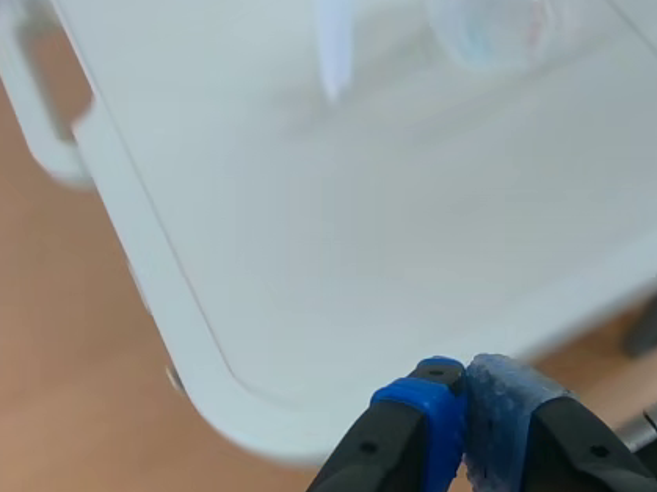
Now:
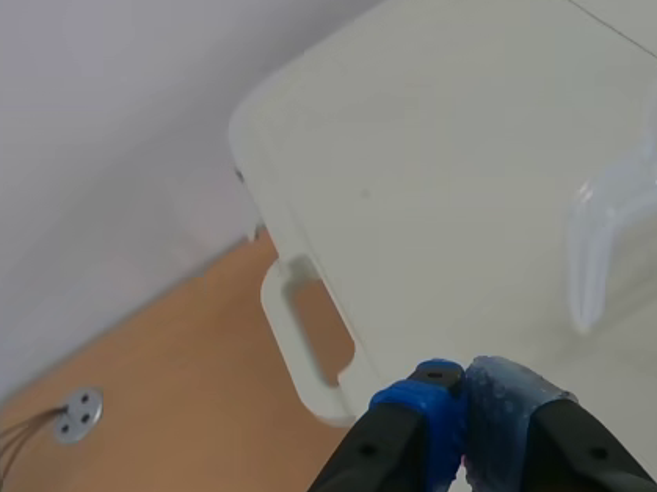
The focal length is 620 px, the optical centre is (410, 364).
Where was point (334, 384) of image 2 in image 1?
[70, 139]
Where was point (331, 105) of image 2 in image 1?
out of view
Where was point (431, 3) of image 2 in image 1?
out of view
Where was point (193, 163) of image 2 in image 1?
out of view
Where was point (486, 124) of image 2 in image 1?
out of view
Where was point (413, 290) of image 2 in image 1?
[164, 43]
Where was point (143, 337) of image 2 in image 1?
out of view
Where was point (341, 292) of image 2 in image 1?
[81, 37]
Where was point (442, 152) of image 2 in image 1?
out of view
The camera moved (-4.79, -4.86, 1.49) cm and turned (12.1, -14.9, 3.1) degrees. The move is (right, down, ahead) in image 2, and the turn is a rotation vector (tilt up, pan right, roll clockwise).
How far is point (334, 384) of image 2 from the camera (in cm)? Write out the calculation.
Same point in image 1: (70, 139)
Lens distortion: small
With the camera's turn undone = (70, 139) rotated by (-12.1, 14.9, -3.1) degrees = (261, 305)
Disparity in y = 305 - 384 = -79 px
Pixels from centre = 305 - 364 = -59 px
Depth = (focal length * move down - pixels from centre * move ahead) / disparity = (620 * (-4.86) - (-59) * 1.49) / (-79) = (-3013.2 - (-87.91)) / (-79) = -2925.29 / (-79) = 37.0 cm
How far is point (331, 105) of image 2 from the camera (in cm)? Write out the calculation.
Same point in image 1: out of view, so can't triangulate
Depth: about 48.5 cm
